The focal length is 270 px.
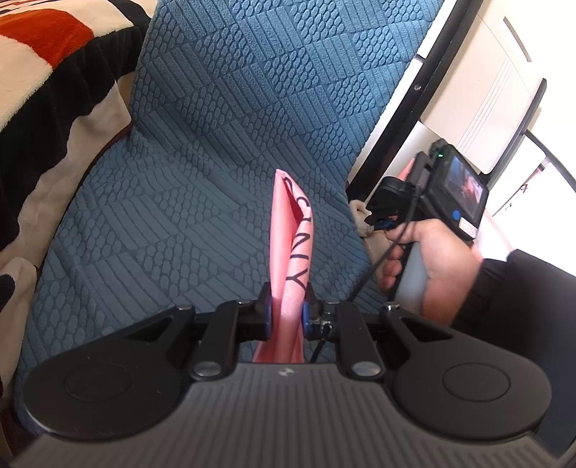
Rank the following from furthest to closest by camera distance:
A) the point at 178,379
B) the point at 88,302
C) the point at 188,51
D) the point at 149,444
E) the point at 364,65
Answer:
1. the point at 364,65
2. the point at 188,51
3. the point at 88,302
4. the point at 178,379
5. the point at 149,444

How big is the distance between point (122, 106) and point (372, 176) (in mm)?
376

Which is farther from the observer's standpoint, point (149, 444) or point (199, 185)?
point (199, 185)

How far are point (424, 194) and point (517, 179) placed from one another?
508mm

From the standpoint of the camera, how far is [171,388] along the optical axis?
0.052 metres

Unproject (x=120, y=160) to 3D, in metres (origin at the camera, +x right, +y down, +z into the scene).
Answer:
(-0.203, -0.088, 0.261)

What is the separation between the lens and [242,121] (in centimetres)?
33.1

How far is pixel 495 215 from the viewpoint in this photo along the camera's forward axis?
21.52 inches

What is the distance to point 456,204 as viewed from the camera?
0.746 feet

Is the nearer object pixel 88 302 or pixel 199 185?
pixel 88 302

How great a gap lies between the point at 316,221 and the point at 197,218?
0.529ft

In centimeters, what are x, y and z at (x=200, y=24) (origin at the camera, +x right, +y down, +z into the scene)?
(-11.0, -24.7, 23.3)

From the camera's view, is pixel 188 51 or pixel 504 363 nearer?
pixel 504 363

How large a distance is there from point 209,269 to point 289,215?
0.126m

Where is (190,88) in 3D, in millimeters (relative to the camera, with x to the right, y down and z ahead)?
(-128, -181, 281)

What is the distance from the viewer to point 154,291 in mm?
195

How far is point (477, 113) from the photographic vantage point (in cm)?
36.2

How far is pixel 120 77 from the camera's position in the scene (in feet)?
0.797

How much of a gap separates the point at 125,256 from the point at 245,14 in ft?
0.964

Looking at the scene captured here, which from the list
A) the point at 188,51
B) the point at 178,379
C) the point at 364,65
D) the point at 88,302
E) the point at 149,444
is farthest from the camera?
the point at 364,65

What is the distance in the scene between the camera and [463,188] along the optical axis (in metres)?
0.232

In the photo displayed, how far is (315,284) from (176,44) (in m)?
0.325

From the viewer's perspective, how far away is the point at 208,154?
33.6 centimetres
